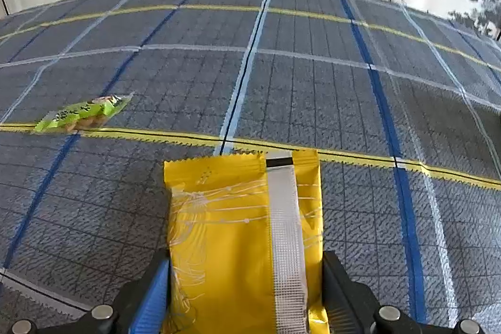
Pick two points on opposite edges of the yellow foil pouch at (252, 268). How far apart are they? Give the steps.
Actual span ≈ 5.7 cm
Edges: (171, 274), (321, 264)
Span in the image = sqrt((321 - 171)^2 + (274 - 264)^2) = 150 px
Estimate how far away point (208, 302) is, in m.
0.100
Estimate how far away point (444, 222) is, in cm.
13.5
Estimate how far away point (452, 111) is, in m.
0.196
